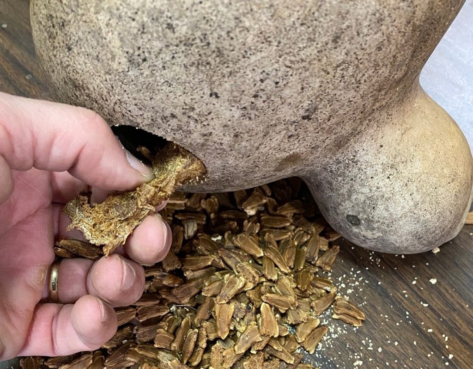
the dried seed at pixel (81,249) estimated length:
1.8 centimetres.
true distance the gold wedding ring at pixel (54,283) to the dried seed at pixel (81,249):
1.6 centimetres.
